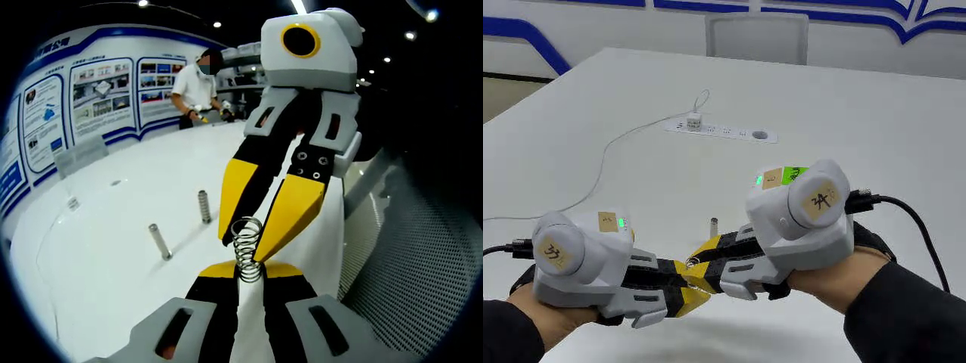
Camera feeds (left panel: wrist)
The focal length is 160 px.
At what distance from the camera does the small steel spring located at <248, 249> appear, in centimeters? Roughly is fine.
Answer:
Approximately 8 centimeters.
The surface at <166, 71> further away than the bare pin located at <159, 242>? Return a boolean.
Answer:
true
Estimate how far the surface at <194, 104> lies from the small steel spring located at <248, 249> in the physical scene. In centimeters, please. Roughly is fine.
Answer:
Best guess: 156 centimeters.
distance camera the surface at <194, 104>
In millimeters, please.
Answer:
I'd estimate 1326 millimeters.
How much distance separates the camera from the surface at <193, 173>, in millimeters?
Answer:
The camera is 438 millimeters from the surface at <193, 173>.
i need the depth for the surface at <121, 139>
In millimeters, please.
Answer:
Around 1639 millimeters.
